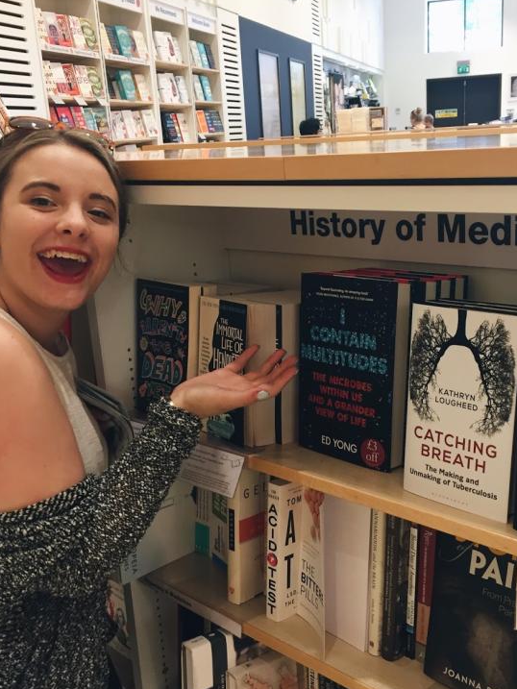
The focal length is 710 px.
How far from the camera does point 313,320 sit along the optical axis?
1.21 meters

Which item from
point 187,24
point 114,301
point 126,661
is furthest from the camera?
point 187,24

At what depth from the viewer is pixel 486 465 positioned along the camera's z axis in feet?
3.14

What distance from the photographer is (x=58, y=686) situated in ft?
3.79

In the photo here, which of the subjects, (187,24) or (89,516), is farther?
(187,24)

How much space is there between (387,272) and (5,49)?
4.30 meters

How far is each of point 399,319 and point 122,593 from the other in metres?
0.96

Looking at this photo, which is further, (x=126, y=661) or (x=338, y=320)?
(x=126, y=661)

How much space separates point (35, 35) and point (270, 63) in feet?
13.2

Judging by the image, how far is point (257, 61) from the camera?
798 centimetres

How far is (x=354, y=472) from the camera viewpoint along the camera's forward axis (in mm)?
1157

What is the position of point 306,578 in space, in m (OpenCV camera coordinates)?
(0.09, 0.45, 1.33)

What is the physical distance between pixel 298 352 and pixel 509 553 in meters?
0.50

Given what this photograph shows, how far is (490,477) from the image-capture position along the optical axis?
37.5 inches

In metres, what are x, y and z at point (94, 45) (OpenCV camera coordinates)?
(-1.22, -2.24, 5.45)

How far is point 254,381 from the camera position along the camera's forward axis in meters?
1.18

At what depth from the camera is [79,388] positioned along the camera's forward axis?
1.35 m

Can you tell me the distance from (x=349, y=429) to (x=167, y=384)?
1.47 feet

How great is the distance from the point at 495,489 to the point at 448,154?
0.45 m

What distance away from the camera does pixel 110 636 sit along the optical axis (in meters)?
1.35

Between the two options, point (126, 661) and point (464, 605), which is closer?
point (464, 605)

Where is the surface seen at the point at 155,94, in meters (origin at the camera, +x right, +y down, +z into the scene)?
(-0.87, -2.12, 6.15)

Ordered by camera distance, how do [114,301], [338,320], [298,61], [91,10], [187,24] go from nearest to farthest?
[338,320]
[114,301]
[91,10]
[187,24]
[298,61]
